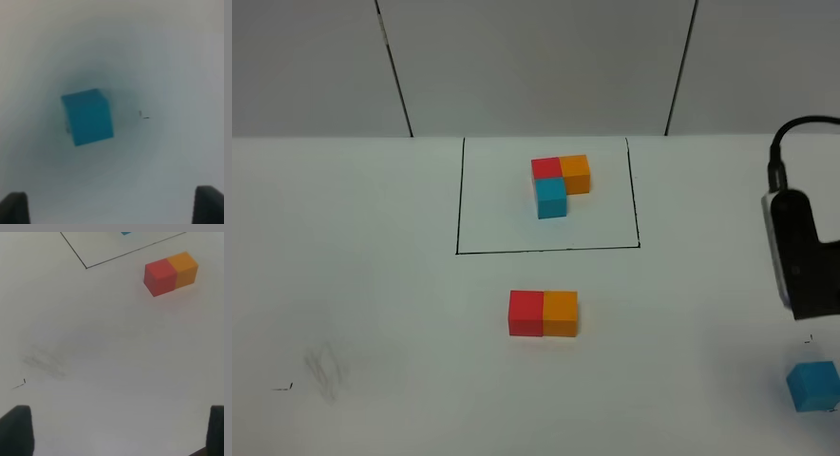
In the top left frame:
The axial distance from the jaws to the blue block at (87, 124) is 18 centimeters.
